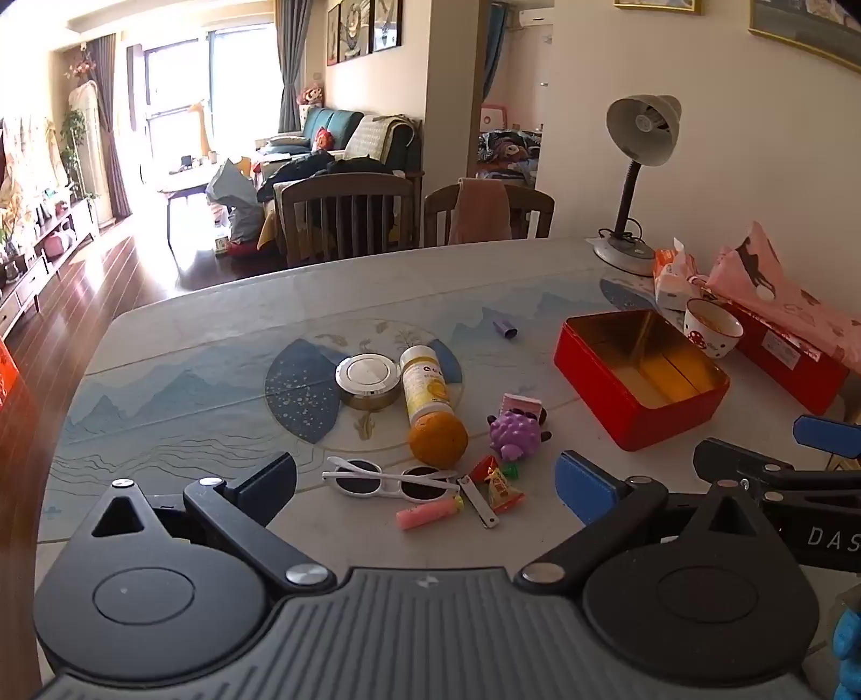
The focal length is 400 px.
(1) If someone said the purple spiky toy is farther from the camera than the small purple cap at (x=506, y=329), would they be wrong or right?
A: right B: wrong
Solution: B
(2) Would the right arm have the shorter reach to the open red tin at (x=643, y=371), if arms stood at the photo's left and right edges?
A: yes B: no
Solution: A
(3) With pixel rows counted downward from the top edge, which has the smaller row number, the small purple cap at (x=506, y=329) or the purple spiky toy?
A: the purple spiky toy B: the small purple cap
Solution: B
